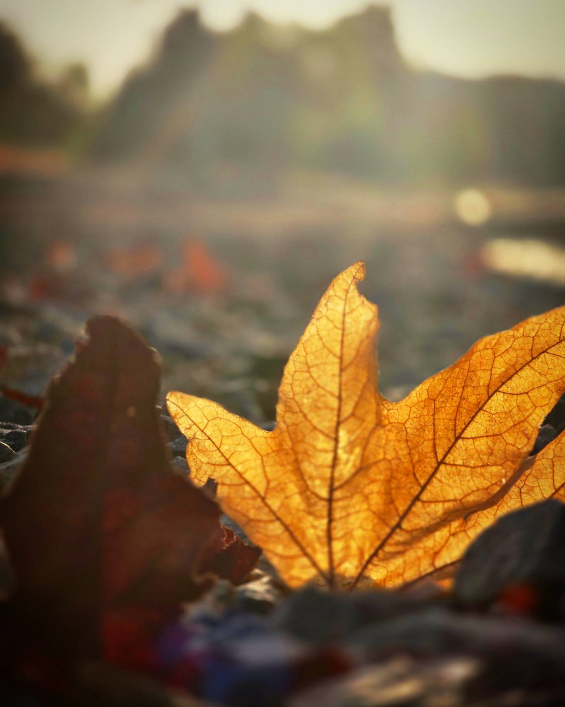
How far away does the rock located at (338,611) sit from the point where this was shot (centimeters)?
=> 23.0
